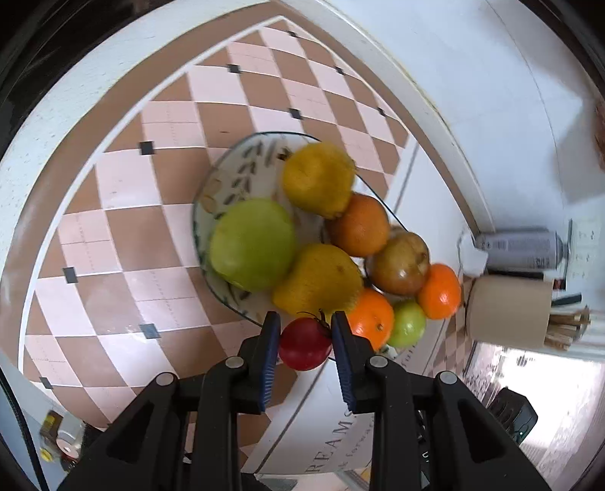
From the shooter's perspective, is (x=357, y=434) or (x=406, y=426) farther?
(x=357, y=434)

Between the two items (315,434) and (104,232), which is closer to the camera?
(104,232)

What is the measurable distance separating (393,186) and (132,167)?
0.946ft

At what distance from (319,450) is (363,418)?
0.256 ft

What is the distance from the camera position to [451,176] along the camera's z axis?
37.3 cm

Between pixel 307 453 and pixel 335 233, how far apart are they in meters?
0.275

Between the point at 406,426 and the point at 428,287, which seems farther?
the point at 428,287

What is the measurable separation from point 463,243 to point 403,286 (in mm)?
282

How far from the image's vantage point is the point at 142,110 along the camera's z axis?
0.140 metres

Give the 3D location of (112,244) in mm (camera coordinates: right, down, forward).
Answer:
(-144, -3, 133)

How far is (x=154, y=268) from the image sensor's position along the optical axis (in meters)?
0.150

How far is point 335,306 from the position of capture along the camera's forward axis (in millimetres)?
150

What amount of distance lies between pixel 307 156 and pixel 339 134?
115 millimetres

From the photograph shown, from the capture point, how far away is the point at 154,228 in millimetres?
151

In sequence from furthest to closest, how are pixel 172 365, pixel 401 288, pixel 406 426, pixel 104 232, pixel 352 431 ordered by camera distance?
1. pixel 352 431
2. pixel 401 288
3. pixel 172 365
4. pixel 104 232
5. pixel 406 426

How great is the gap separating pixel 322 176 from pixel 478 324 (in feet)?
1.565

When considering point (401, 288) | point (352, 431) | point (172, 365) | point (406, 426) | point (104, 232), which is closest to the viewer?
point (406, 426)

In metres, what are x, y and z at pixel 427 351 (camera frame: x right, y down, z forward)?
(0.214, 0.178, 0.324)

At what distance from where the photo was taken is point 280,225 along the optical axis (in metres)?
0.140

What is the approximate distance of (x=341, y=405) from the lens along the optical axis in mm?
233

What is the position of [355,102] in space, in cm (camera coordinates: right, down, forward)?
(6.8, -18.6, 25.6)

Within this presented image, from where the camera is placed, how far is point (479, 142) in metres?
0.280

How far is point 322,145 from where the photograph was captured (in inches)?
6.04
